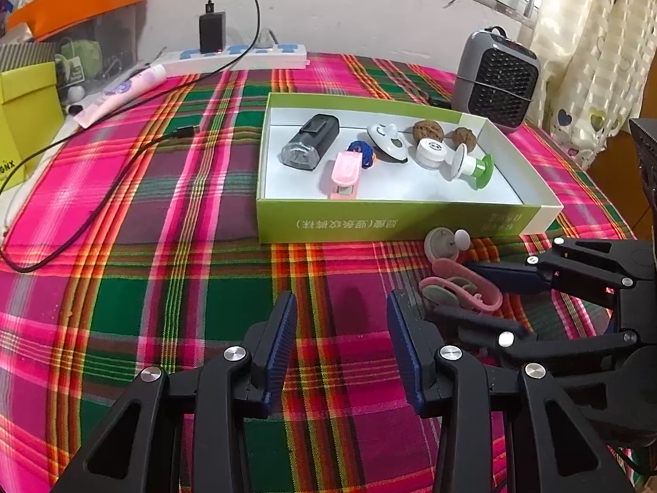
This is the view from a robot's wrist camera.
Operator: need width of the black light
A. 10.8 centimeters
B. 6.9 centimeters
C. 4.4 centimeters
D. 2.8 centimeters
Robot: D
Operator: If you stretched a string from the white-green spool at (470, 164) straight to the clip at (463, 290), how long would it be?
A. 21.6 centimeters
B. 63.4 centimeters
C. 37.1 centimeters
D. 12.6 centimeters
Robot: D
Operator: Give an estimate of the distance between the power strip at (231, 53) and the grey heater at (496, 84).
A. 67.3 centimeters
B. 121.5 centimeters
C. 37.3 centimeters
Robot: C
